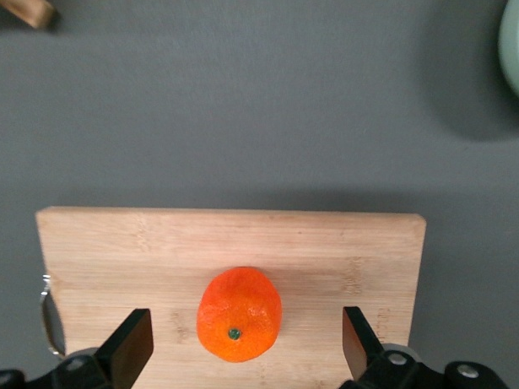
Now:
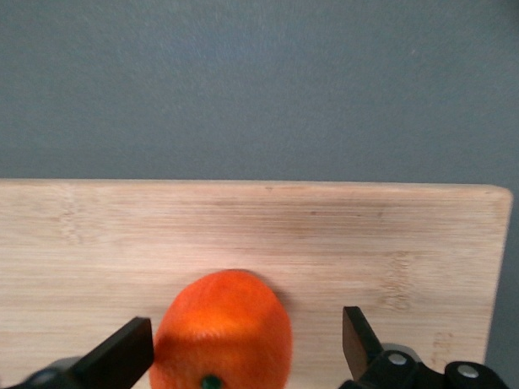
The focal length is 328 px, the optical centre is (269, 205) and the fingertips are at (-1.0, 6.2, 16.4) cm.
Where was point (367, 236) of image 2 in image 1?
[334, 247]
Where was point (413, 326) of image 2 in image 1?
[363, 304]
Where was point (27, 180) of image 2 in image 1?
[115, 209]
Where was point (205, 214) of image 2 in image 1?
[230, 233]
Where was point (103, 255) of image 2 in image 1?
[163, 258]
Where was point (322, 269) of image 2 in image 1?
[305, 268]
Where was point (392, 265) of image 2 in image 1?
[350, 265]
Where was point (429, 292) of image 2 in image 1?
[374, 282]
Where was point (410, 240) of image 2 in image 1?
[361, 249]
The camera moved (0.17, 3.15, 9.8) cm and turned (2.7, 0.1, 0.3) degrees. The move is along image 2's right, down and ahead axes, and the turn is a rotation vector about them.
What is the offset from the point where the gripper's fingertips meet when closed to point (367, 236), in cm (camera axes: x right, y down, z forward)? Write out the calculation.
Same point in image 1: (334, 247)
Lens distortion: small
With the camera's turn undone = (334, 247) rotated by (-2.7, -0.1, -0.3) degrees = (334, 262)
Disparity in x = 334 - 367 = -33 px
Pixels from centre = 334 - 269 = 65 px
Depth = (focal length * move right - pixels from centre * move ahead) / disparity = (328 * 0.17 - 65 * 9.8) / (-33) = (55.76 - 637) / (-33) = -581.24 / (-33) = 17.6 cm
Right of the camera = (x - centre x) * depth / focal length = (367 - 269) * 17.6 / 328 = 5.3 cm
Down from the camera = (y - centre y) * depth / focal length = (236 - 205) * 17.6 / 328 = 1.7 cm
From the fingertips = (right, down, depth) - fingertips = (5.3, 1.7, 17.6) - (-1.0, 6.2, 16.4) = (6.3, -4.5, 1.2) cm
Between the fingers? no
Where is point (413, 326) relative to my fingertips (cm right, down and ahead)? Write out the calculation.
Same point in image 1: (363, 304)
Lens distortion: small
With the camera's turn undone = (363, 304) rotated by (-2.7, -0.1, -0.3) degrees = (364, 321)
Disparity in x = 364 - 413 = -49 px
Pixels from centre = 364 - 269 = 95 px
Depth = (focal length * move right - pixels from centre * move ahead) / disparity = (328 * 0.17 - 95 * 9.8) / (-49) = (55.76 - 931) / (-49) = -875.24 / (-49) = 17.9 cm
Right of the camera = (x - centre x) * depth / focal length = (413 - 269) * 17.9 / 328 = 7.9 cm
Down from the camera = (y - centre y) * depth / focal length = (326 - 205) * 17.9 / 328 = 6.6 cm
From the fingertips = (right, down, depth) - fingertips = (7.9, 6.6, 17.9) - (-1.0, 6.2, 16.4) = (8.9, 0.4, 1.5) cm
Between the fingers? no
